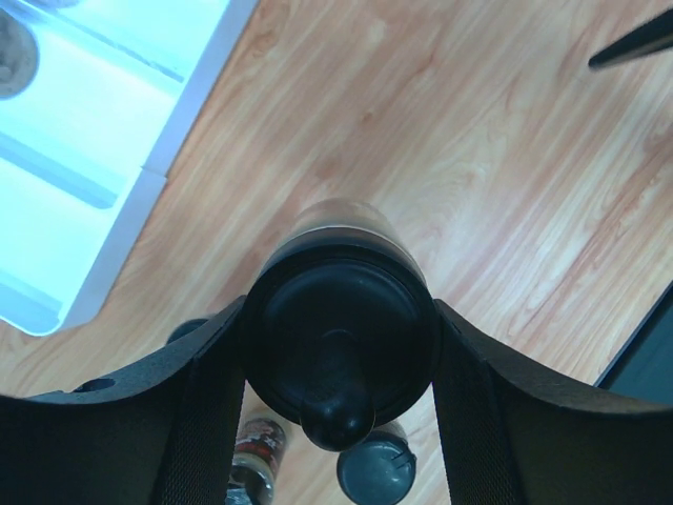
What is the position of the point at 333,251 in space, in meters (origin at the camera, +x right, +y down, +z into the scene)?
(-0.003, -0.001, 0.118)

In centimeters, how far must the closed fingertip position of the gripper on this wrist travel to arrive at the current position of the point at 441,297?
18.0

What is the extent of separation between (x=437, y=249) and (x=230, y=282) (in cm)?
16.0

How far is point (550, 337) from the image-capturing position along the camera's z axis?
0.310 m

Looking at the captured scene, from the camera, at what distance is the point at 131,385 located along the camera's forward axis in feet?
0.244

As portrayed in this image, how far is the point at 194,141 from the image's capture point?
0.314 metres

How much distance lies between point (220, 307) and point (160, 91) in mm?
171

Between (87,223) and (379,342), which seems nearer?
(379,342)

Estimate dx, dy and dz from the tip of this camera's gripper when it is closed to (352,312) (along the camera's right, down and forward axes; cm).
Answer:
(0.4, -0.4, -2.9)

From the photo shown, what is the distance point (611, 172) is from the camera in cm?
30.9

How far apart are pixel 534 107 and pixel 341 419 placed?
0.997 feet

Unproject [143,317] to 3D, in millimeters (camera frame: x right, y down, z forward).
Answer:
(-154, 47, 315)

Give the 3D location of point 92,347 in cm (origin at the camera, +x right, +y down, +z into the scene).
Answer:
(-19.5, 7.1, 31.5)

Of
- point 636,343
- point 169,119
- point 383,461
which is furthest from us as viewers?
point 636,343

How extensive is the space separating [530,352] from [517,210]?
10.8 centimetres

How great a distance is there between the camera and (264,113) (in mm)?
313

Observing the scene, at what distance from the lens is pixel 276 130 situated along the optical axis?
12.33 inches

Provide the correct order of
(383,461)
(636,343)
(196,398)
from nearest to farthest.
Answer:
(196,398), (383,461), (636,343)

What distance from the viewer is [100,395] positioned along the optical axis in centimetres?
6.7

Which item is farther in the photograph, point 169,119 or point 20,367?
point 20,367

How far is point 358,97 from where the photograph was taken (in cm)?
31.2

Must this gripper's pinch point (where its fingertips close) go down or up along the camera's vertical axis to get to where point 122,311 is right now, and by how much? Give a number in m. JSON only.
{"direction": "down", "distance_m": 0.023}

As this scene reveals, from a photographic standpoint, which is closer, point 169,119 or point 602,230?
point 169,119

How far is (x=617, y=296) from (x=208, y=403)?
1.054 ft

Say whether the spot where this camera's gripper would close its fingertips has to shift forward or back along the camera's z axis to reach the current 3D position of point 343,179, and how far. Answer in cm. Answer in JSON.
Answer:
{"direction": "forward", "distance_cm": 16.3}

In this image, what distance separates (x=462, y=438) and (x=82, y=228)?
31.7 cm

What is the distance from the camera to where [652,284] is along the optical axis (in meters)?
0.309
